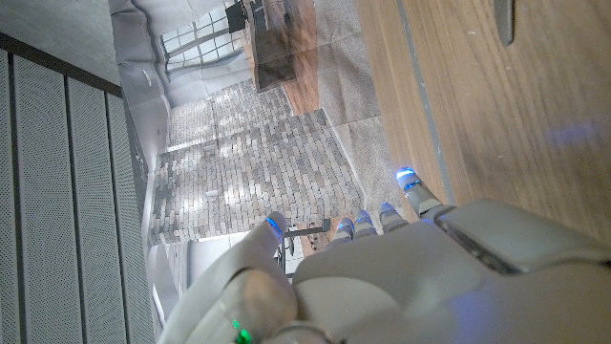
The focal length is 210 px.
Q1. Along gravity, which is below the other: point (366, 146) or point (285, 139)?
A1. point (366, 146)

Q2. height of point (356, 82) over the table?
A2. 36 millimetres

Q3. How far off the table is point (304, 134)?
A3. 201 millimetres

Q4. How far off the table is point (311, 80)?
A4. 151 millimetres

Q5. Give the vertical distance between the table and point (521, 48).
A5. 0 millimetres

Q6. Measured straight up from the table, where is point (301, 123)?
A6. 201 millimetres

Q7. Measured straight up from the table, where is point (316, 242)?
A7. 226 millimetres

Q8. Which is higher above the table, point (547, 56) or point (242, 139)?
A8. point (242, 139)

